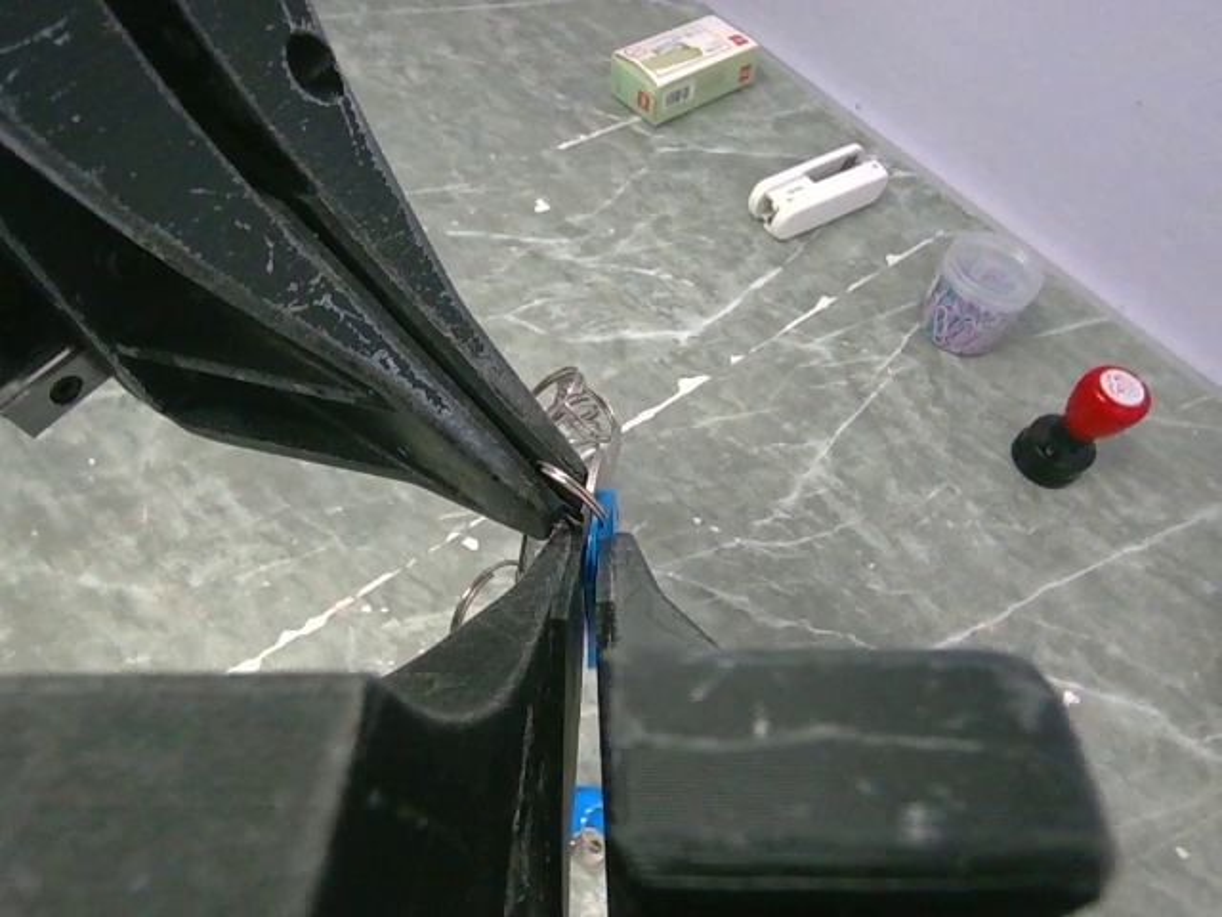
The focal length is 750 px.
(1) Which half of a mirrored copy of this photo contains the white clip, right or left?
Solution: left
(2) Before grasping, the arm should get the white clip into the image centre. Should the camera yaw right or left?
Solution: right
